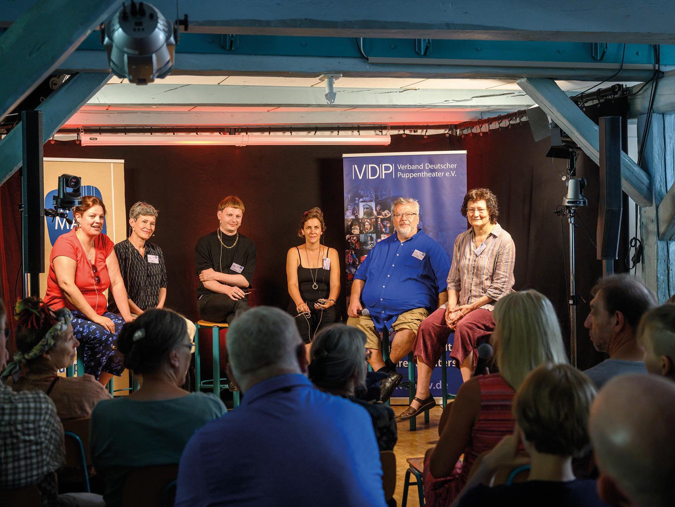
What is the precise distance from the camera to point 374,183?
19.7 ft

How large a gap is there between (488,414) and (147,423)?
975 millimetres

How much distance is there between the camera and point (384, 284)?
17.9ft

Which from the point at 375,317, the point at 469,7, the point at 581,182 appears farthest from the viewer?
the point at 375,317

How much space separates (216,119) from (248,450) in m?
5.30

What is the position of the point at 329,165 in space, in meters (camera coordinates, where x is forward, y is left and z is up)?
(6.96, 0.08, 0.88)

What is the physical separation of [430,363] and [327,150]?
2.74m

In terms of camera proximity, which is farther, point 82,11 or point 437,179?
point 437,179

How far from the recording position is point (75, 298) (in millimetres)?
4653

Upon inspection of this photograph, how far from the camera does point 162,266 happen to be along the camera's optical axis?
18.4 ft

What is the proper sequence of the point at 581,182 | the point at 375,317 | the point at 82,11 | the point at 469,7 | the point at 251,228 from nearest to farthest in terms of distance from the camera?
the point at 82,11 → the point at 469,7 → the point at 581,182 → the point at 375,317 → the point at 251,228

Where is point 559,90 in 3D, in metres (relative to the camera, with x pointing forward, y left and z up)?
(4.64, -1.46, 1.07)

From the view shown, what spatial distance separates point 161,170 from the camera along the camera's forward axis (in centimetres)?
664

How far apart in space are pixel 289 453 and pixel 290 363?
236 mm

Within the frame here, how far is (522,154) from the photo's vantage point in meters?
6.11

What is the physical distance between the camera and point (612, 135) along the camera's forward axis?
3.77m

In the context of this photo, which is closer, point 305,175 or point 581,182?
point 581,182

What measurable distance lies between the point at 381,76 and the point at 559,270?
2.43 metres

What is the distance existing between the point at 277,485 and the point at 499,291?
3631 millimetres

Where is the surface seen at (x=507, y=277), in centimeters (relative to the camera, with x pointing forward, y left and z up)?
(490, -118, -17)

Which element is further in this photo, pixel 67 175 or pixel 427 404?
pixel 427 404

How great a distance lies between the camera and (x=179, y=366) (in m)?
2.16

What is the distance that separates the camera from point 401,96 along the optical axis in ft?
19.6
